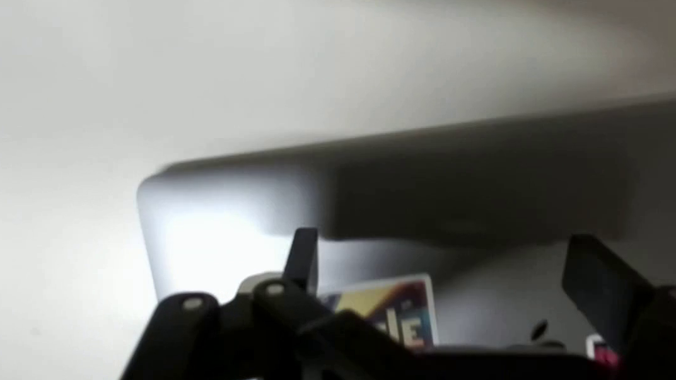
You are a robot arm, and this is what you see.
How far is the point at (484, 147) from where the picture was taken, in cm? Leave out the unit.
18.7
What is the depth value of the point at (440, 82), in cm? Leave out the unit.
18.7
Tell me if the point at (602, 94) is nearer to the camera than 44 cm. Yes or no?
Yes.
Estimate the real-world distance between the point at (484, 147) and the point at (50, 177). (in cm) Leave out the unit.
18.0
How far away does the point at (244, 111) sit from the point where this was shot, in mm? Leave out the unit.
191
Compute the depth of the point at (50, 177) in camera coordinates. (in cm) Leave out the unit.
19.7
